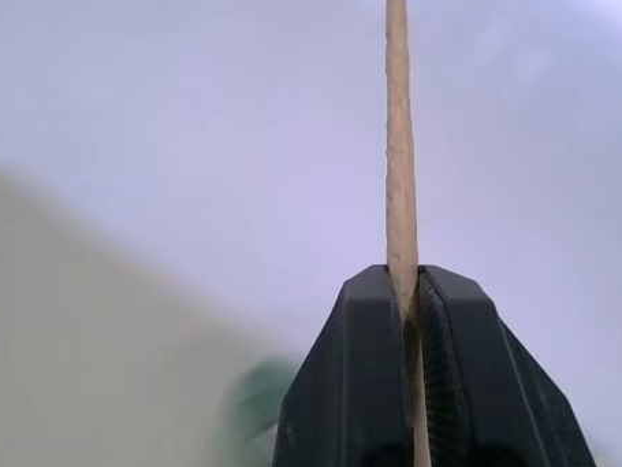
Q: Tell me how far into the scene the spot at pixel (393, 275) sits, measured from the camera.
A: 3.6in.
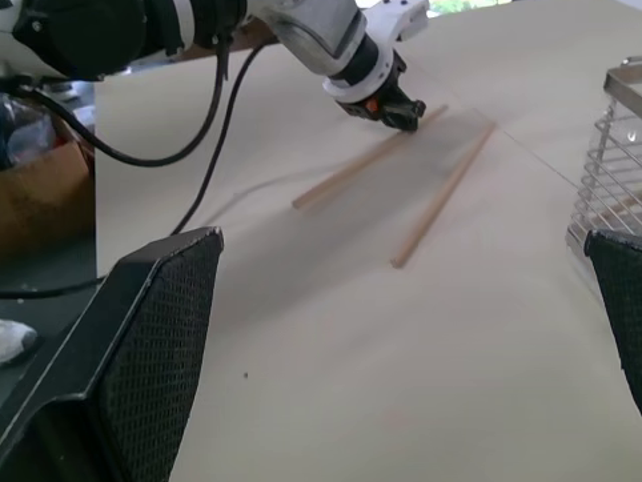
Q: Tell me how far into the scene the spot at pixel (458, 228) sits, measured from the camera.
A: 15.7in.
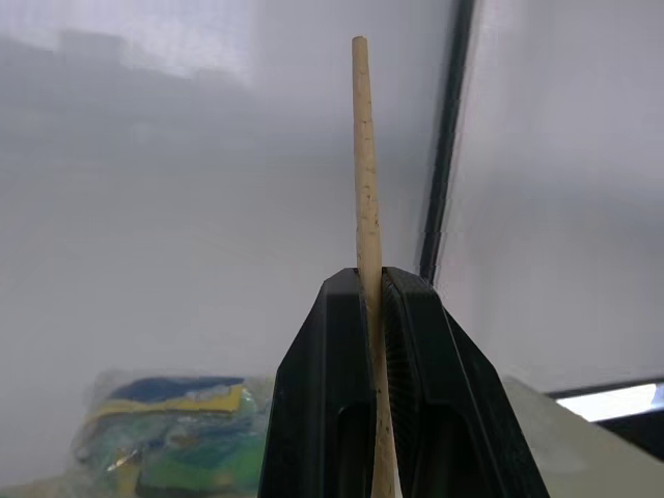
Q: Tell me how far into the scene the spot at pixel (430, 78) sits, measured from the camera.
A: 32.0in.
